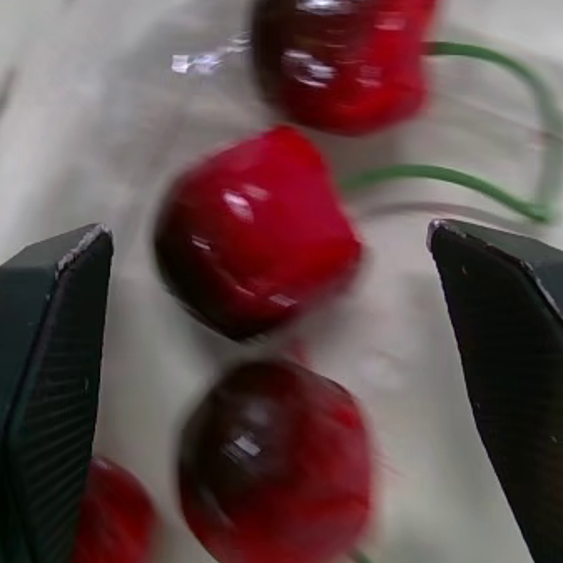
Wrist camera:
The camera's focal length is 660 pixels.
1. Planning a pinch grasp: is the cherries at 254,229 narrower than the 1 centimeter finger gap?
No.
2. How far is the cherries at 254,229 from where the picture was taken? Use cm.
9
